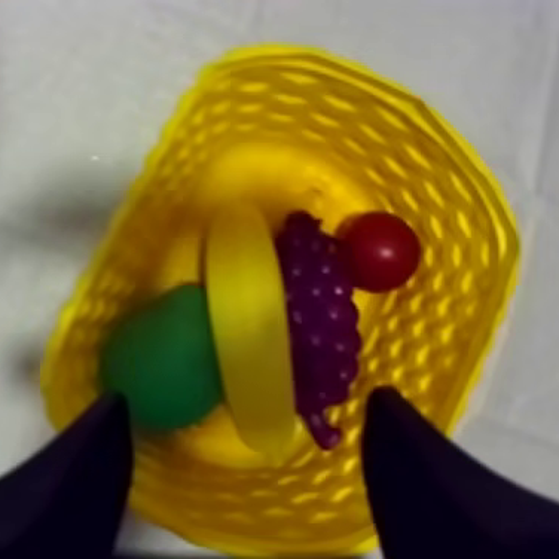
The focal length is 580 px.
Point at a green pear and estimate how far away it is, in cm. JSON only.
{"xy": [161, 357], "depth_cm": 26.0}
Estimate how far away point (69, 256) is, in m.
0.307
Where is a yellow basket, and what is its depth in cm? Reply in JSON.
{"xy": [455, 179], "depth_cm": 27.9}
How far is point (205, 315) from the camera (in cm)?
26.8
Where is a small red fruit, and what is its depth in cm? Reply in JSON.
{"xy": [379, 250], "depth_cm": 31.0}
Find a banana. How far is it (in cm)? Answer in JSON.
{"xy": [250, 323], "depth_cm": 26.0}
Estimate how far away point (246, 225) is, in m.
0.281
